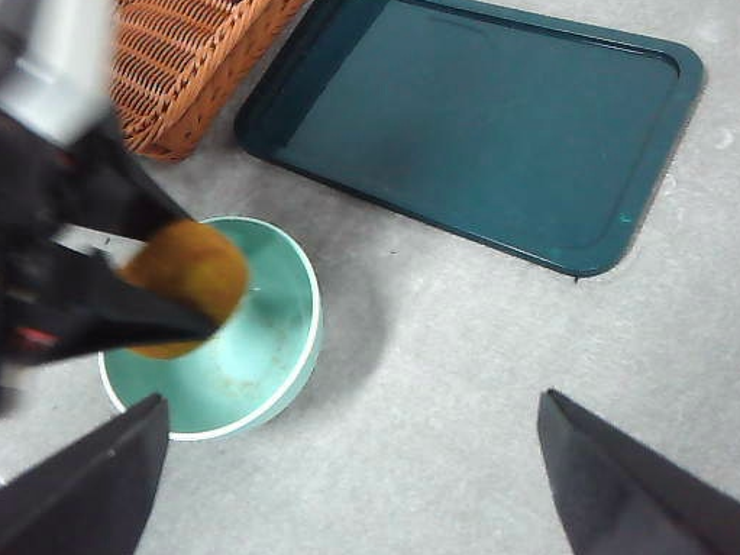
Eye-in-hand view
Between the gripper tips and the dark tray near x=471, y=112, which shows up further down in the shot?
The gripper tips.
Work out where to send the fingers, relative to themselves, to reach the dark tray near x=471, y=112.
75 millimeters to the right, 7 millimeters up, 315 millimeters forward.
